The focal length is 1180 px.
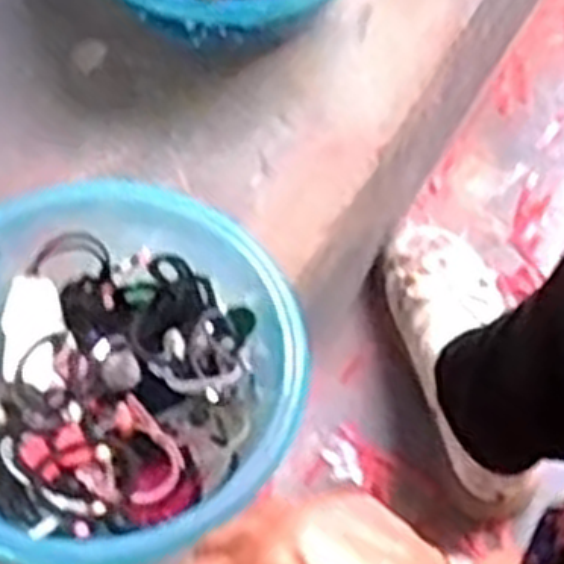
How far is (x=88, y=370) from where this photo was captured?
2.212 feet

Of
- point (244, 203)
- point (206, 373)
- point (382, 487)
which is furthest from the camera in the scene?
point (382, 487)

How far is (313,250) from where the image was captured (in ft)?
2.52

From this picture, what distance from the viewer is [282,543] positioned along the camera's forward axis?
15.83 inches

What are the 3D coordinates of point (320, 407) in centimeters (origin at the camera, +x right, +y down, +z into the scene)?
(3.0, 9.6, 90.2)

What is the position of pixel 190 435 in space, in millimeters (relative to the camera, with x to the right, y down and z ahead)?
(-52, 88, 669)

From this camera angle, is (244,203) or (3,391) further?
(244,203)

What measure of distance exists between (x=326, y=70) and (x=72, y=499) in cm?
36.3

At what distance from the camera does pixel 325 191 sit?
2.570 feet

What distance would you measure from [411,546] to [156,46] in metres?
0.52

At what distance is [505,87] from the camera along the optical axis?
1101mm

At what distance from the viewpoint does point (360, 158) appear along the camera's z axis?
803 millimetres

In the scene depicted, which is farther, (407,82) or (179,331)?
(407,82)

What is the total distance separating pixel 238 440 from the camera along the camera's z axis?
0.67 meters

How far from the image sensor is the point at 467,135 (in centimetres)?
107.2

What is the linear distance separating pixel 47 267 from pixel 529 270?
44.1 cm

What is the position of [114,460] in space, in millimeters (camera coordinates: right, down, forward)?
(-93, 99, 652)

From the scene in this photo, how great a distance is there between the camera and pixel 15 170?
778 mm

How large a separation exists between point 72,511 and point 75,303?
0.418ft

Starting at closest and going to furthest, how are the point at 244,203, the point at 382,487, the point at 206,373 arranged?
1. the point at 206,373
2. the point at 244,203
3. the point at 382,487

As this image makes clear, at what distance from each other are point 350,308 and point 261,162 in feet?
0.63

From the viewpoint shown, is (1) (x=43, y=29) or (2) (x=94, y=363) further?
(1) (x=43, y=29)

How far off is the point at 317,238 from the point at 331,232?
10 millimetres
